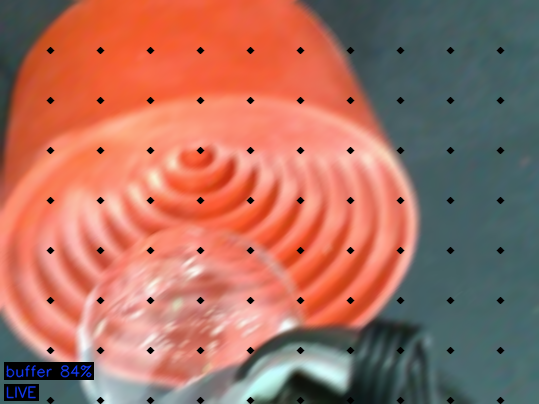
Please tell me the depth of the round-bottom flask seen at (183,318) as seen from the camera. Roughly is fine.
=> 146 mm
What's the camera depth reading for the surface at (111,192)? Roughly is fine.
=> 168 mm
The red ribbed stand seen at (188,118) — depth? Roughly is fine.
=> 136 mm
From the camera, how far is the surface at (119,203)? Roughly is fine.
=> 173 mm
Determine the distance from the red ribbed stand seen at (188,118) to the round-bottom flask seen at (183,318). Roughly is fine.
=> 41 mm
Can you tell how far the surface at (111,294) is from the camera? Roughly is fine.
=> 148 mm
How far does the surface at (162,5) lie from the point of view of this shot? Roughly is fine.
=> 154 mm
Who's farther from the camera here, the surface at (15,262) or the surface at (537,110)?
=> The surface at (537,110)
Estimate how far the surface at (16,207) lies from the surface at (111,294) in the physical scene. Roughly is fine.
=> 26 mm
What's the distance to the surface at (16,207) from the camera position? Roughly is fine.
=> 140 mm
